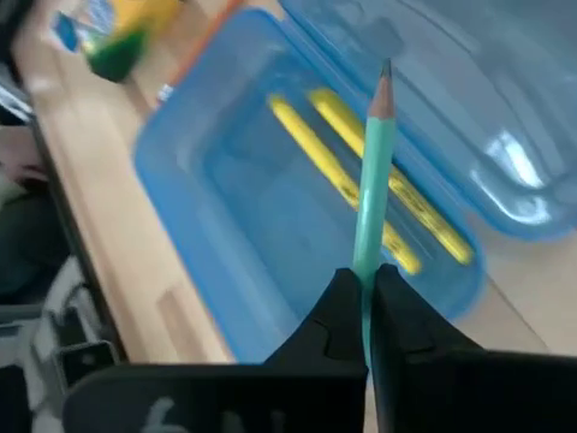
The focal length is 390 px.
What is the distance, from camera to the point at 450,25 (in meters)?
0.203

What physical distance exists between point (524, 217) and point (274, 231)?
147mm

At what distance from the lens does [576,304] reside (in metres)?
0.165

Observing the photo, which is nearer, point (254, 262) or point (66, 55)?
point (254, 262)

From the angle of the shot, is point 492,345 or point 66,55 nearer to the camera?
point 492,345

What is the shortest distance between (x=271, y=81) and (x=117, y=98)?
0.181 metres

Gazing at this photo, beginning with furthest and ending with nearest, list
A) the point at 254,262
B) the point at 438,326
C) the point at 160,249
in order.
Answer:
the point at 160,249 → the point at 254,262 → the point at 438,326

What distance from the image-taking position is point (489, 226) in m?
0.186

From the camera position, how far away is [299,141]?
235 mm

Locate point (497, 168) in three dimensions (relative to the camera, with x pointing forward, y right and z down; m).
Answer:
(0.186, 0.103, -0.023)

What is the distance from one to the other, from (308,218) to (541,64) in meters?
0.148

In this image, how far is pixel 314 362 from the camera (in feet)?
0.193

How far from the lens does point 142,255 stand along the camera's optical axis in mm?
339

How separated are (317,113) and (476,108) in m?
0.094

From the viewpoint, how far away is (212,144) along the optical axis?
0.294m

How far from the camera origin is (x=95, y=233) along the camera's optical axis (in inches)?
14.99

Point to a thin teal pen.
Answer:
[374,168]

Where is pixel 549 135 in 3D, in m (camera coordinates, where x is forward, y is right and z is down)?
(0.174, 0.122, -0.038)
